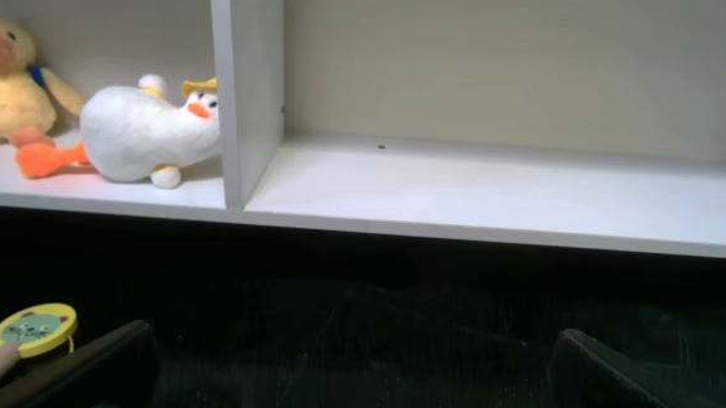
(1) Distance of the surface at x=248, y=74 from the lens?
Solution: ~309 millimetres.
(2) Distance of the surface at x=14, y=311 from the lens?
Solution: ~318 millimetres.
(3) Distance of the surface at x=372, y=81 from the lens?
Solution: ~453 millimetres.
(4) Distance of the surface at x=97, y=106 from the lens?
Solution: ~304 millimetres.
